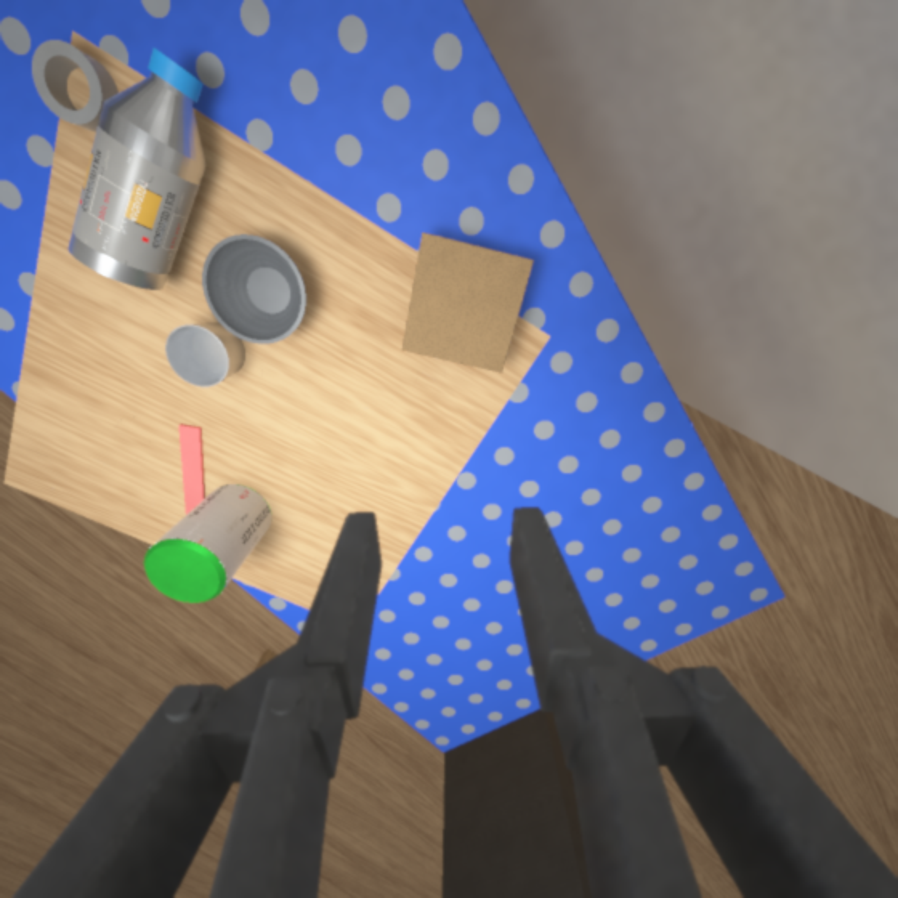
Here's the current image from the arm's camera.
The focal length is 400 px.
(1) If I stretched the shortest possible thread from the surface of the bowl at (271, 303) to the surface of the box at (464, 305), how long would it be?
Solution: 0.09 m
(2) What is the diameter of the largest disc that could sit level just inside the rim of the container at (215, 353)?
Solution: 0.05 m
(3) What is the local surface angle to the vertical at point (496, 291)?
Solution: 90 deg
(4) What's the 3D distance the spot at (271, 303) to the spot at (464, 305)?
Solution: 0.18 m
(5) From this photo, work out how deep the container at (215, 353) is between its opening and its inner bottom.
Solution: 0.03 m
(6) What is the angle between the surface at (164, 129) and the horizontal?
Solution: 47 deg
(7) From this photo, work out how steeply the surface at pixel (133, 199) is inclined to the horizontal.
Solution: 28 deg
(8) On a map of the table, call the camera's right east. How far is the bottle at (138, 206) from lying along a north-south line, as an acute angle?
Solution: 32 deg
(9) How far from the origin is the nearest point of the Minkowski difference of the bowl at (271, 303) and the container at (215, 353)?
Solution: 0.01 m
